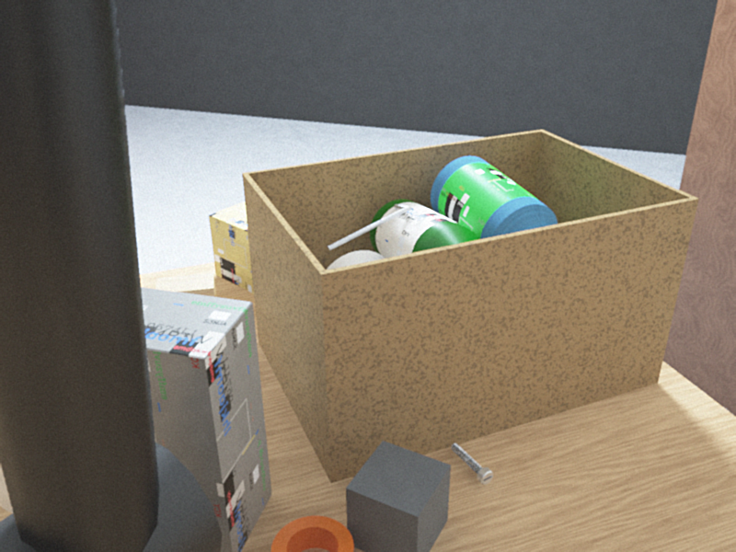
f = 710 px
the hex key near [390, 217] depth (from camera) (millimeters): 590
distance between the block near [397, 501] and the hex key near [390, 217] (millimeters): 247
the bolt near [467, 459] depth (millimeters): 518
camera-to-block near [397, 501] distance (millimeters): 427
